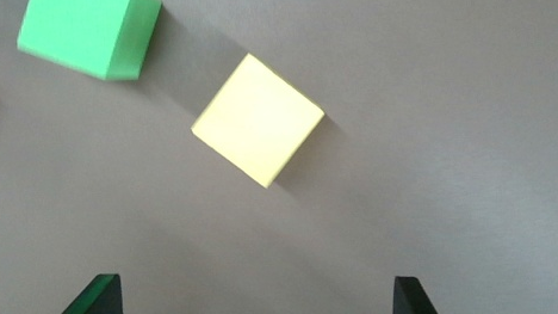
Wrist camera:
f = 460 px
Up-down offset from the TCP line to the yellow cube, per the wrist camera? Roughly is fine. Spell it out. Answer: Up: six centimetres.
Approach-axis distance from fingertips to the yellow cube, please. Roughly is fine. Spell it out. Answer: Thirteen centimetres.
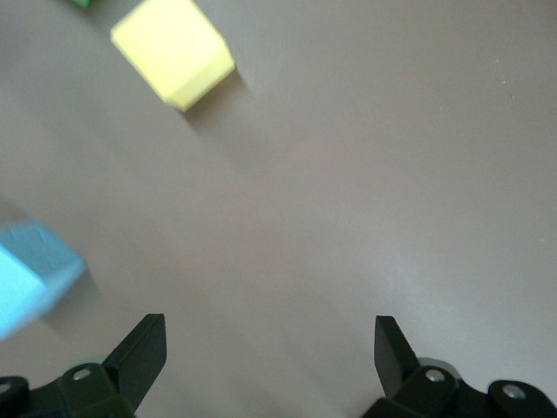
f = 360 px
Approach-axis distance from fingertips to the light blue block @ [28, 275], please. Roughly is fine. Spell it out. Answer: Eleven centimetres.
